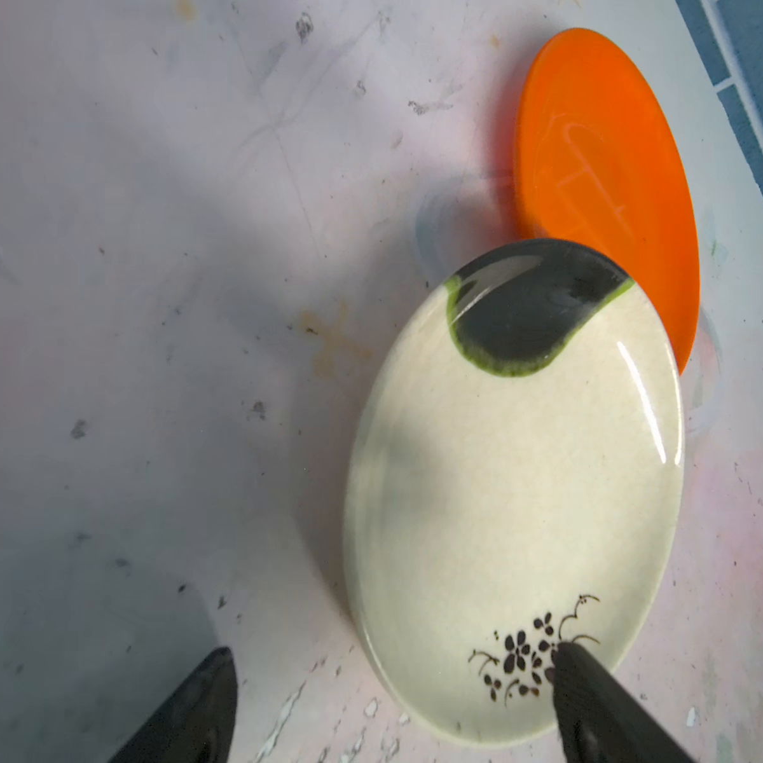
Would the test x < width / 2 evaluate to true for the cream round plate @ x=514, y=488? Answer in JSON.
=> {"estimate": "no"}
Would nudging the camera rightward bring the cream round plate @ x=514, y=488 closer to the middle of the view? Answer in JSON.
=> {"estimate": "yes"}
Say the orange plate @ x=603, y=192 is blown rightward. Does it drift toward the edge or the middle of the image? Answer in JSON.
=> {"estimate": "the edge"}
